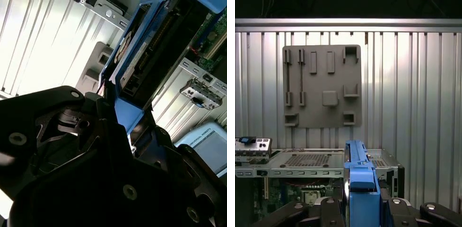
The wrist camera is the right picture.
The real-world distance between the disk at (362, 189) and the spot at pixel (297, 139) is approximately 0.400 m.
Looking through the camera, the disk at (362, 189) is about 0.132 m away.
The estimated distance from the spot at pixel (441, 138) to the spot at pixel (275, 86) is 0.474 m.
